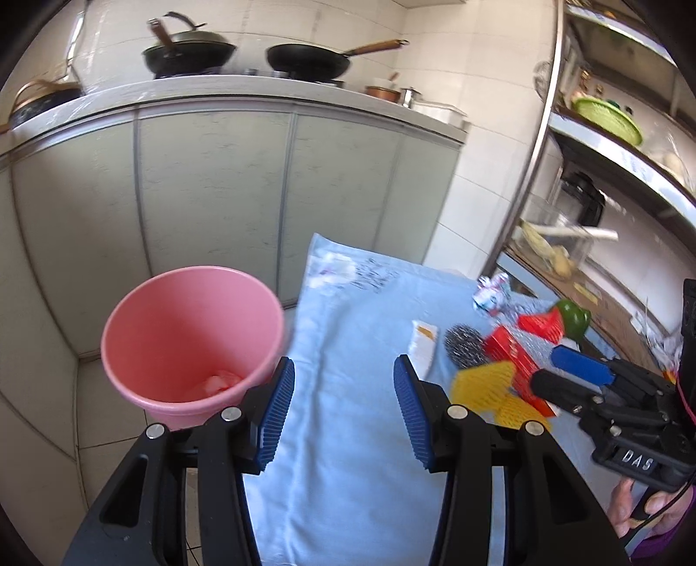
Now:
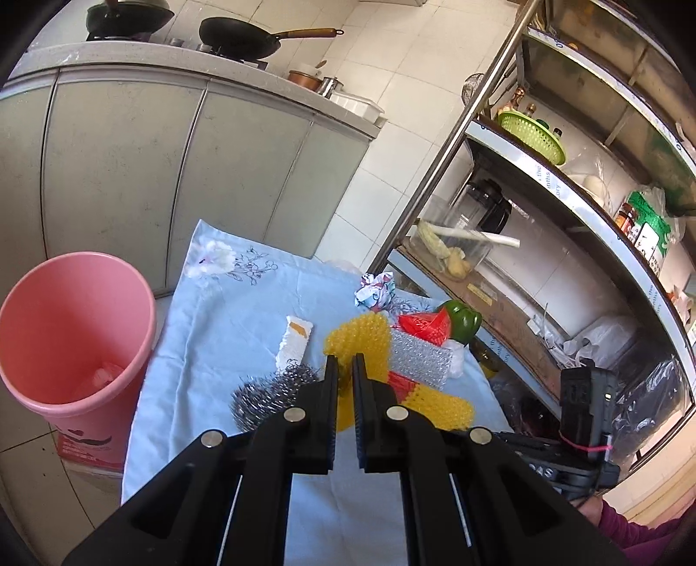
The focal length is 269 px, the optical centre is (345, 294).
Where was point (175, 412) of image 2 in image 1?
[307, 413]
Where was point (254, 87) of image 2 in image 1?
[340, 105]
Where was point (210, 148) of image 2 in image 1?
[309, 167]
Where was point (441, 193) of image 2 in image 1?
[538, 191]
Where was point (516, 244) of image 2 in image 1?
[615, 237]
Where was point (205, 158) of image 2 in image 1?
[305, 178]
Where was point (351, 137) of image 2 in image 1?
[442, 145]
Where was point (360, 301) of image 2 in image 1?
[479, 305]
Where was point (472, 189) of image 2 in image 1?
[565, 184]
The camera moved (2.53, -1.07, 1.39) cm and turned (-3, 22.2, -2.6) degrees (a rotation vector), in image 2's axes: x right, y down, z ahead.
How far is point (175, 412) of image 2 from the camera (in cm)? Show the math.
Same point in image 1: (307, 413)
Lens distortion: too large to triangulate
Estimated depth ~ 17.6 cm
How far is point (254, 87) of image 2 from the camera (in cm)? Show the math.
Same point in image 1: (340, 105)
Lens distortion: too large to triangulate
Estimated depth ~ 50.5 cm
